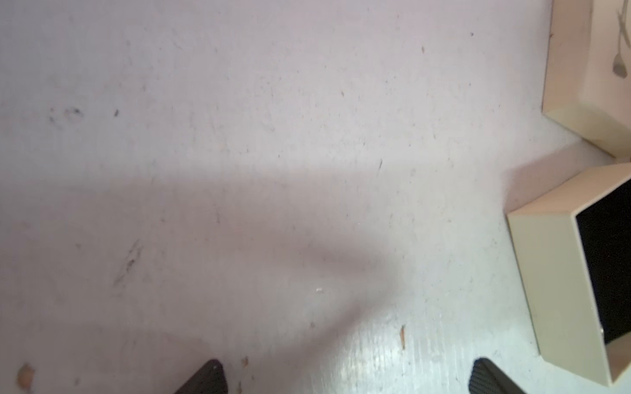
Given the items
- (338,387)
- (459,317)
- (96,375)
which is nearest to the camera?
(96,375)

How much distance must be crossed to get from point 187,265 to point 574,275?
165 mm

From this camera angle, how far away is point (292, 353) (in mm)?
107

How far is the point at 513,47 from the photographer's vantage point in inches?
6.29

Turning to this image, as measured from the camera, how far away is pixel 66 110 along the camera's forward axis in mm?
93

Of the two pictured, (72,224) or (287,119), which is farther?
(287,119)

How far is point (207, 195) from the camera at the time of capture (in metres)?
0.103

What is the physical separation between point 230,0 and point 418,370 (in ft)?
0.519

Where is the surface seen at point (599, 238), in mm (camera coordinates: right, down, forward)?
(150, 21, 137)

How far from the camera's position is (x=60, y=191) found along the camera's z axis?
0.091 meters

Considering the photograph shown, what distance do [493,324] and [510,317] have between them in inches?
0.53

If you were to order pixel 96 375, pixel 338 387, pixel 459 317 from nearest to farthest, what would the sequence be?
1. pixel 96 375
2. pixel 338 387
3. pixel 459 317

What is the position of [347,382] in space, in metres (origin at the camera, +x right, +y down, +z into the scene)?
(0.013, 0.070, 0.113)

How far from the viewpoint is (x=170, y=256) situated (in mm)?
98

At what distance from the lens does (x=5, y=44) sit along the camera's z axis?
91 mm

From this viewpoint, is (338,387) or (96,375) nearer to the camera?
(96,375)

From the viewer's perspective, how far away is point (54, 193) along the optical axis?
9.1cm

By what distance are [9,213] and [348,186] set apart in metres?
0.101

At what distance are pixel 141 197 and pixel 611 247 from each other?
216 millimetres

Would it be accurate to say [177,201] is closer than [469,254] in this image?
Yes

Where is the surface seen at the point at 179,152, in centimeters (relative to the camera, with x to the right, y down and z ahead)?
(-4.4, -1.3, 10.1)

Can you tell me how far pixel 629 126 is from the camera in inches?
6.23

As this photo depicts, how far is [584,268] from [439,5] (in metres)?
0.136
